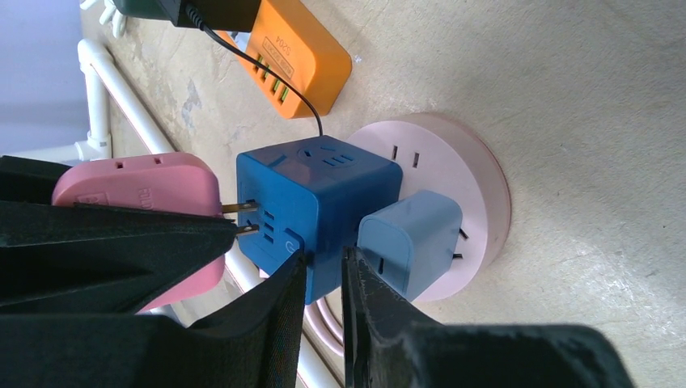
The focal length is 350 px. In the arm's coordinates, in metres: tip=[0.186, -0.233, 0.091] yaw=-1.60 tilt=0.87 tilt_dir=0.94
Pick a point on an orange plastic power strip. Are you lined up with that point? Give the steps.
Orange plastic power strip: at (294, 46)
Going straight down, the gripper lands at: (331, 252)
Gap right in the picture ~ -0.081 m
Gap up in the picture ~ 0.082 m
Picture right, in the arm's axes = (cos(yaw), sin(yaw)) = (cos(-1.60), sin(-1.60)) = (-0.029, -1.000)
Picture up, in the arm's axes = (-sin(yaw), cos(yaw)) = (1.000, -0.029)
Move = gap right * picture right + gap up * picture up = -0.081 * (-0.029, -1.000) + 0.082 * (1.000, -0.029) = (0.084, 0.079) m
New position = tip + move = (0.186, -0.233) + (0.084, 0.079) = (0.270, -0.154) m
Distance to move = sqrt(0.084**2 + 0.079**2) = 0.115 m
Lined up (within 0.02 m)? 0.115 >= 0.02, so no
